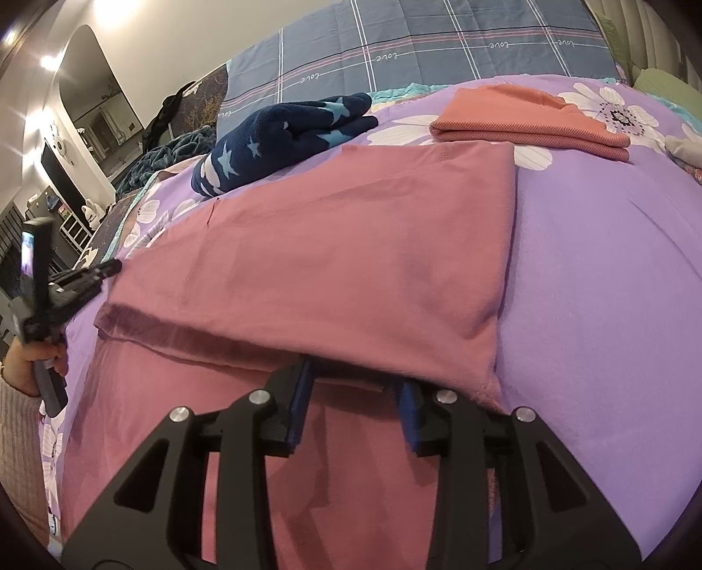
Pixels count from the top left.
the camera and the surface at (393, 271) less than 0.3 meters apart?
yes
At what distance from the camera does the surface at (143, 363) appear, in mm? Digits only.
162
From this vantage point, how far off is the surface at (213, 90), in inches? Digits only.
34.0
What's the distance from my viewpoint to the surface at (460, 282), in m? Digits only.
0.106
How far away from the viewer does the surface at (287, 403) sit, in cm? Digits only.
7.6
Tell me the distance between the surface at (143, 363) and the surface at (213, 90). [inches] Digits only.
48.2
